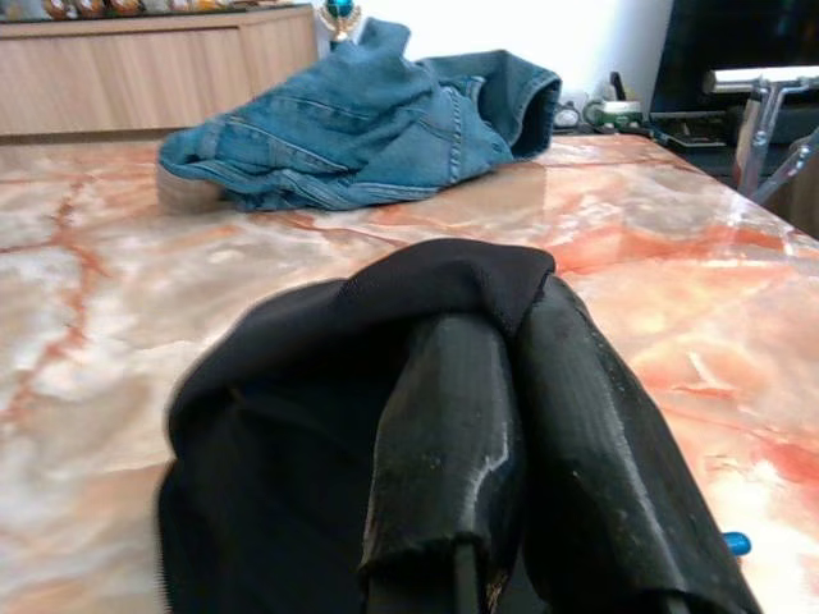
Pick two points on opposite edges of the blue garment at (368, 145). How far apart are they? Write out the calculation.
Real size: about 14.0 cm
Opposite edges: (333, 53), (390, 201)
Size in the image = sqrt((390 - 333)^2 + (201 - 53)^2) = 159 px
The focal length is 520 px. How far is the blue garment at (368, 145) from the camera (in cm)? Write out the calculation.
Distance = focal length * real size / size in the image = 520 * 14.0 / 159 = 45.8 cm
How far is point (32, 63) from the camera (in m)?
0.81
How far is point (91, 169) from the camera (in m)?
0.62
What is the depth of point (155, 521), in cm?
19.1
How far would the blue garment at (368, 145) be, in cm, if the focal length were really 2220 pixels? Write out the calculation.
Distance = focal length * real size / size in the image = 2220 * 14.0 / 159 = 195.5 cm
